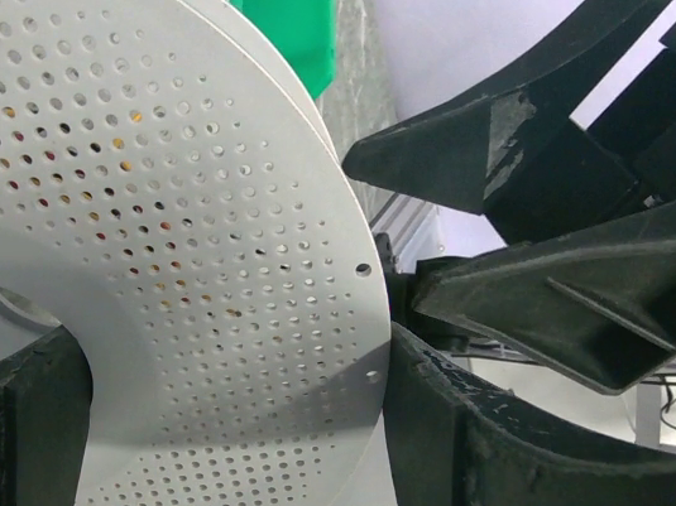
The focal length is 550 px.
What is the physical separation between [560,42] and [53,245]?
0.594 feet

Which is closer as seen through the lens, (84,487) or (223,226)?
(223,226)

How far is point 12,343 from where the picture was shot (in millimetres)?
146

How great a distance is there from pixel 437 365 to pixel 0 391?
0.261 feet

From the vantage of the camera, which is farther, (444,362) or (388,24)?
(388,24)

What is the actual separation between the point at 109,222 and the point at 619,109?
19.3 centimetres

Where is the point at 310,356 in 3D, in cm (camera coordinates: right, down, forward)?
(-0.7, 2.4, 12.6)

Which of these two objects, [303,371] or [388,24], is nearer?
[303,371]

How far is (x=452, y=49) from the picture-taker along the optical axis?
0.71 metres

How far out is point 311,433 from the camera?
0.442ft

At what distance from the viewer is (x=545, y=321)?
0.17 meters

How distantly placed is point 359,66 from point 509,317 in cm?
51.5

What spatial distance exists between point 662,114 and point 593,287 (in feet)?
0.28

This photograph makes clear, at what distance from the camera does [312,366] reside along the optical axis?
12.7cm

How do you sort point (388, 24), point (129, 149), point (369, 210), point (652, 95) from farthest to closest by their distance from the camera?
1. point (388, 24)
2. point (369, 210)
3. point (652, 95)
4. point (129, 149)

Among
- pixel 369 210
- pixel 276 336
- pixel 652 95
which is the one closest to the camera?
pixel 276 336

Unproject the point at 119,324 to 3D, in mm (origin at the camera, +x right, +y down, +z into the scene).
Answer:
(-48, 16, 115)

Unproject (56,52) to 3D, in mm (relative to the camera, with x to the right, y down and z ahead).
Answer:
(-50, -36, 92)

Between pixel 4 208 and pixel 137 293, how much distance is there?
31 mm

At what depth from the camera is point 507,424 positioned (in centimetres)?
8.2

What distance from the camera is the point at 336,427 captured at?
0.14 meters

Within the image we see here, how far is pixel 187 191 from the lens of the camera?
104mm

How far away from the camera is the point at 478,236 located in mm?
835
